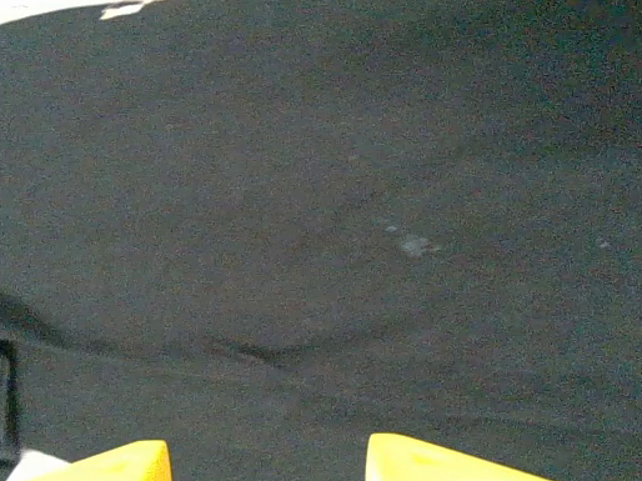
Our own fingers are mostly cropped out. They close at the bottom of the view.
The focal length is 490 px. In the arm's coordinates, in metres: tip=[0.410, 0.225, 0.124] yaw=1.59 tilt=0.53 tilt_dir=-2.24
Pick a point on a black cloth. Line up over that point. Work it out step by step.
Black cloth: at (309, 215)
Spot straight below the gripper: (378, 336)
Error right in the image: about -0.027 m
Error up in the image: about 0.047 m
Image right, in the arm's axes = (cos(yaw), sin(yaw)) = (cos(1.59), sin(1.59)) = (-0.019, 1.000)
Image up, in the arm's axes = (-sin(yaw), cos(yaw)) = (-1.000, -0.019)
Move = error right * image right + error up * image up = -0.027 * (-0.019, 1.000) + 0.047 * (-1.000, -0.019) = (-0.046, -0.028) m
New position = tip + move = (0.410, 0.225) + (-0.046, -0.028) = (0.364, 0.197) m
Length of the move = sqrt((-0.046)^2 + (-0.028)^2) = 0.054 m
Lined up before the move (within 0.02 m)? 0.054 >= 0.02, so no
